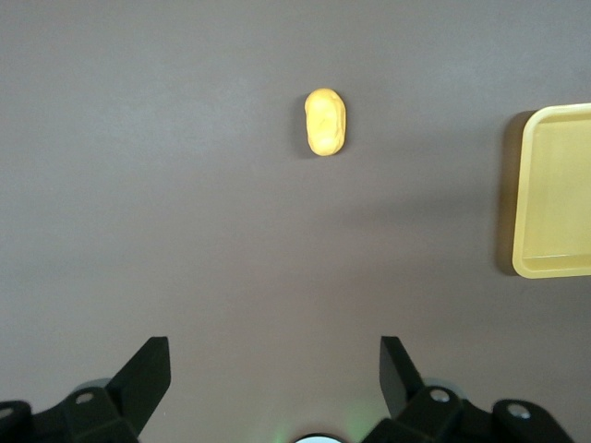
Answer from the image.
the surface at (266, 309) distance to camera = 61.3 centimeters
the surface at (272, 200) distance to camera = 56.4 centimeters
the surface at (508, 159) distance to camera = 53.2 centimeters
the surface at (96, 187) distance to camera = 57.0 centimeters
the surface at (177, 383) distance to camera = 66.2 centimeters
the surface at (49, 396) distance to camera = 68.2 centimeters
